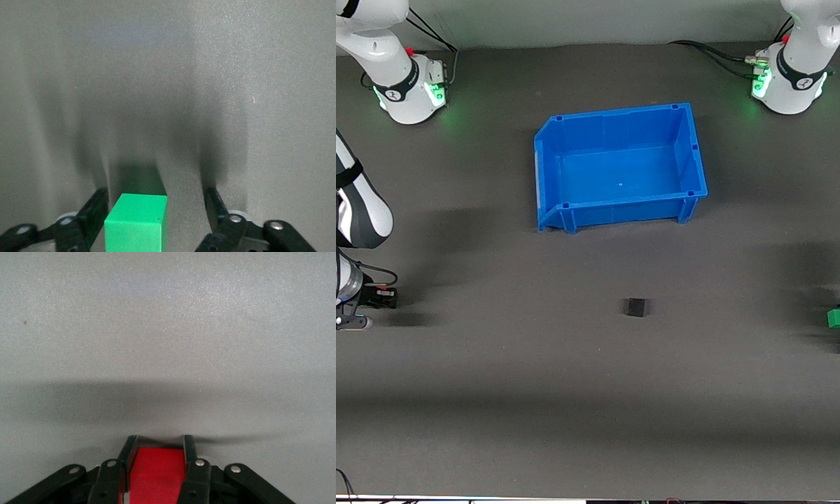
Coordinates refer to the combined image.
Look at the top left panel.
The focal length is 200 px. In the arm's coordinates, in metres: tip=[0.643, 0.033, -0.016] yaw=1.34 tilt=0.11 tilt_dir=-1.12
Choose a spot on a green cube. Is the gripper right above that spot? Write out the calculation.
Green cube: at (137, 223)
Going straight down, the gripper lands at: (156, 205)
Offset right in the picture ~ -0.005 m
Offset up in the picture ~ 0.013 m (as if seen from straight overhead; perspective puts the point's pixel below the landing spot)
Picture right, in the arm's axes = (cos(yaw), sin(yaw)) = (cos(1.34), sin(1.34)) = (0.229, 0.973)
Picture up, in the arm's axes = (-sin(yaw), cos(yaw)) = (-0.973, 0.229)
Move = offset right * picture right + offset up * picture up = -0.005 * (0.229, 0.973) + 0.013 * (-0.973, 0.229) = (-0.014, -0.002) m
Target = tip + move = (0.643, 0.033) + (-0.014, -0.002) = (0.629, 0.031) m
Length of the move = sqrt((-0.014)**2 + (-0.002)**2) = 0.014 m
Lined up (within 0.02 m)? 0.014 < 0.02, so yes
